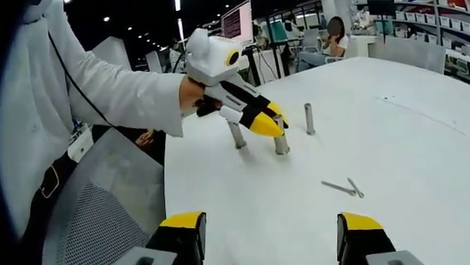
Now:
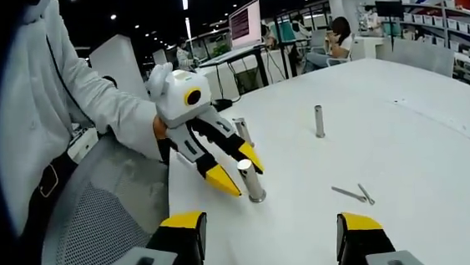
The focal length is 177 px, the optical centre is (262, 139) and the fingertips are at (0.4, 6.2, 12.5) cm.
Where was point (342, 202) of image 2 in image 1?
[332, 196]
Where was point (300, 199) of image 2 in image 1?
[293, 194]
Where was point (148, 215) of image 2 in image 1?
[145, 215]
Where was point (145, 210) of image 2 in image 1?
[142, 210]
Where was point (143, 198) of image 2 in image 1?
[140, 199]
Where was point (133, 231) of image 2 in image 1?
[132, 232]
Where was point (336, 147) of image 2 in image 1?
[327, 144]
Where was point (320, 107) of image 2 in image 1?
[309, 105]
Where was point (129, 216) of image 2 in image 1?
[129, 217]
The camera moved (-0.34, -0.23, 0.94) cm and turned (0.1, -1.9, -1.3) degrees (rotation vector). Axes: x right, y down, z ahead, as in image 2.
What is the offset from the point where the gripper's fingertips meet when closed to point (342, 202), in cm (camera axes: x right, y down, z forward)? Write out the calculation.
In image 1: (332, 196)
Lens distortion: too large to triangulate
Depth by eye: about 20.1 cm
Right of the camera: about 10.2 cm
Down from the camera: about 8.2 cm
Offset = (right, down, depth) - fingertips = (10.2, 8.2, 20.1) - (0.4, 6.2, 12.5) = (9.8, 2.0, 7.6) cm
Between the fingers? no
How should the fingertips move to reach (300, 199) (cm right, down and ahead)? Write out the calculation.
In image 1: (293, 194)
Lens distortion: small
Corrected for the turn = (293, 194) rotated by (-0.1, 1.9, 1.3) degrees = (298, 195)
Shift in y = 195 - 199 = -4 px, too small to triangulate
Depth by eye: about 22.5 cm
Right of the camera: about 5.1 cm
Down from the camera: about 8.1 cm
Offset = (right, down, depth) - fingertips = (5.1, 8.1, 22.5) - (0.4, 6.2, 12.5) = (4.7, 1.9, 10.0) cm
Between the fingers? no
